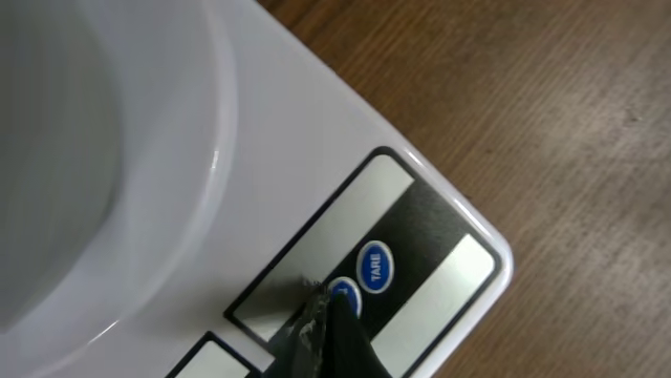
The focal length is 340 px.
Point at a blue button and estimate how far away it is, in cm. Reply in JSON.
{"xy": [373, 260], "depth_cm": 10.3}
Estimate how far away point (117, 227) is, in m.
0.08
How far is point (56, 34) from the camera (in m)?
0.08
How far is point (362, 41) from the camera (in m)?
0.13
